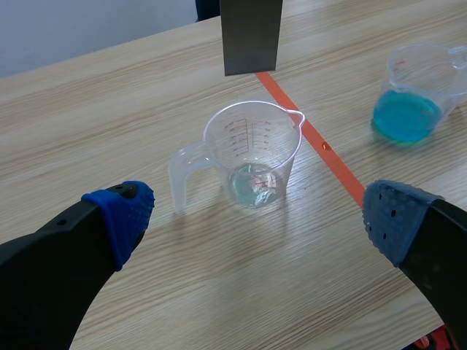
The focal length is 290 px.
To get to the strip, must the liquid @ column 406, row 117 move right or left in the picture?
Left
Does the liquid measure under 3.5 inches across? Reply YES or NO.
YES
